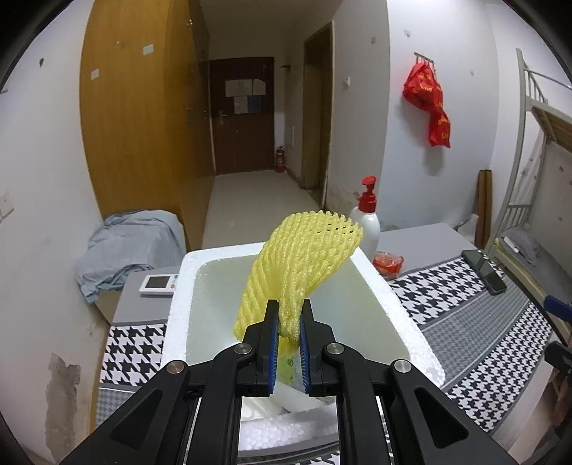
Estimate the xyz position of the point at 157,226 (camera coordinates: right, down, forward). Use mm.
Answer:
(-701, -119, 1034)

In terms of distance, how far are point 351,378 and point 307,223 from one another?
10.7 centimetres

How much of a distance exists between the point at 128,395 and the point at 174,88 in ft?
5.01

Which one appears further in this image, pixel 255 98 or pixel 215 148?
pixel 215 148

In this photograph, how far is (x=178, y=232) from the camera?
118.4 cm

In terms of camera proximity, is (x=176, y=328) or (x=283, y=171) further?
(x=283, y=171)

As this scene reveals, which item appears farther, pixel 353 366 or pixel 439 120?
pixel 439 120

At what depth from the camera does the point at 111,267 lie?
77.6 cm

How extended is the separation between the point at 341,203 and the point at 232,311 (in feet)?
6.02

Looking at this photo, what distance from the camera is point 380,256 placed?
426 millimetres

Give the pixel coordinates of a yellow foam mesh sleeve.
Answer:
(304, 250)

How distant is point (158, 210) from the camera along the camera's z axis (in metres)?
1.13

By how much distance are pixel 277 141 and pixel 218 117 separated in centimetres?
109.2

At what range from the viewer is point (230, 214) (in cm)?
231.5

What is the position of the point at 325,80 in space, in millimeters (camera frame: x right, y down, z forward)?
(381, -1696, 1719)

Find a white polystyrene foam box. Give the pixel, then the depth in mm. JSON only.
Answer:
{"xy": [393, 315], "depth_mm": 141}

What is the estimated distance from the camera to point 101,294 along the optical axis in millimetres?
783

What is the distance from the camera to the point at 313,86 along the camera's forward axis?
2071mm

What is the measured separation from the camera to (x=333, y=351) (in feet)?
0.24
